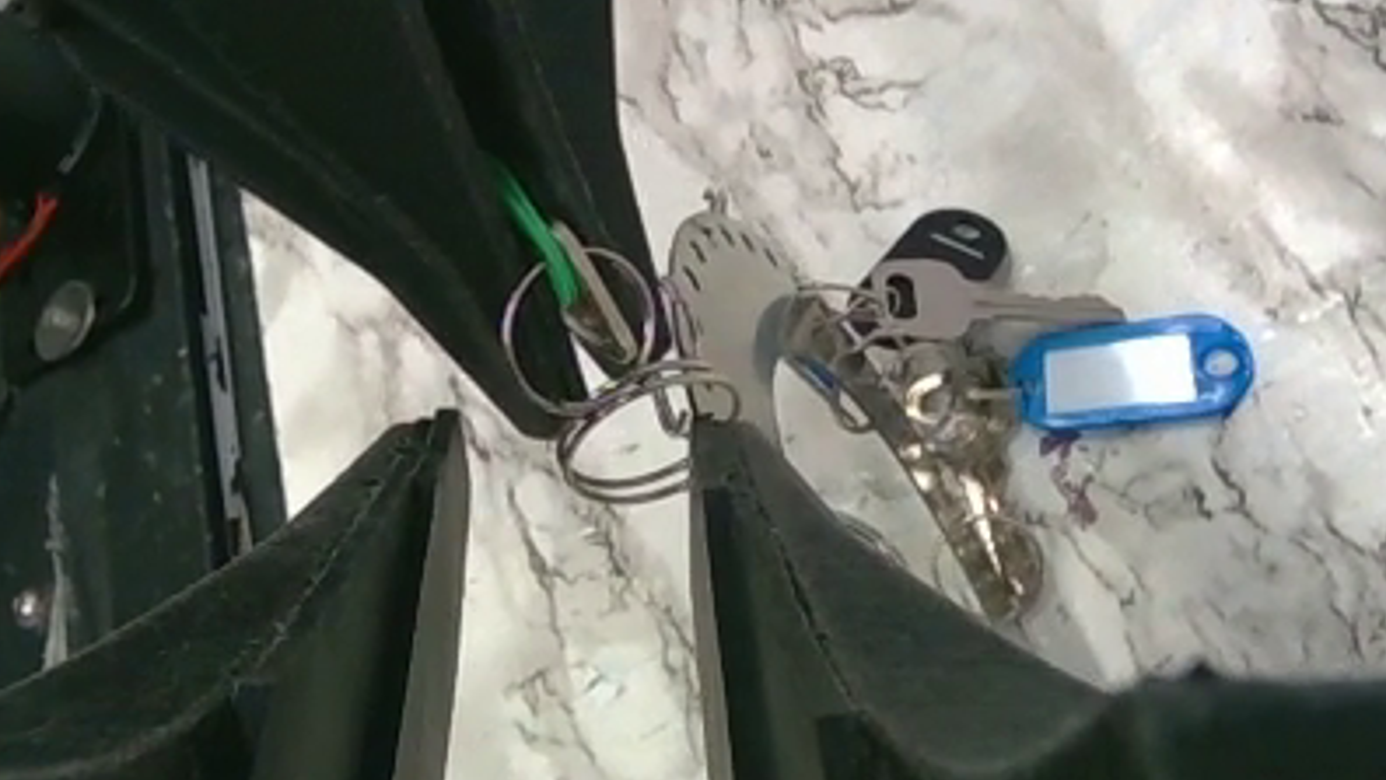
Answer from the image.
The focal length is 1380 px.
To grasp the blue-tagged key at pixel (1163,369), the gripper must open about 0.021 m.
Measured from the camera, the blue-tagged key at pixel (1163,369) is 0.272 m away.
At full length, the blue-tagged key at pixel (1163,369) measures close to 0.046 m.
